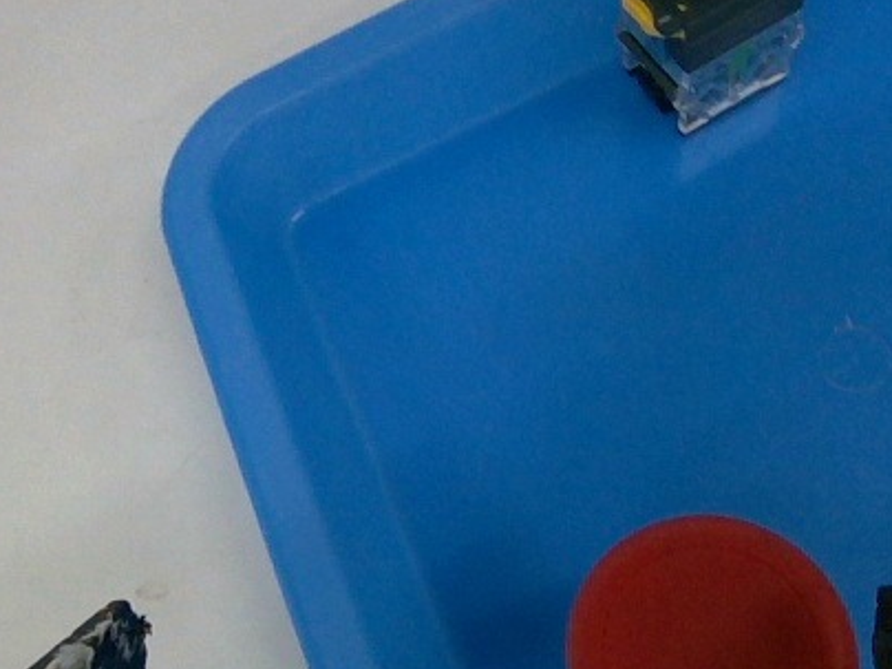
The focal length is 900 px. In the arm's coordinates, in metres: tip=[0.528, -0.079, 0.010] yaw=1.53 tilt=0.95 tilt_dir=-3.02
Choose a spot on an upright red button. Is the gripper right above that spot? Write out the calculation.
Upright red button: at (714, 659)
Spot straight below the gripper: (547, 651)
Error right in the picture ≈ 0.021 m
Error up in the picture ≈ -0.002 m
Picture right, in the arm's axes = (cos(yaw), sin(yaw)) = (cos(1.53), sin(1.53)) = (0.041, 0.999)
Picture up, in the arm's axes = (-sin(yaw), cos(yaw)) = (-0.999, 0.041)
Move = error right × picture right + error up × picture up = 0.021 × (0.041, 0.999) + (-0.002) × (-0.999, 0.041) = (0.003, 0.021) m
New position = tip + move = (0.528, -0.079) + (0.003, 0.021) = (0.531, -0.058) m
Distance to move = √(0.003² + 0.021²) = 0.021 m
Lined up (within 0.02 m)? 0.021 ≥ 0.02, so no
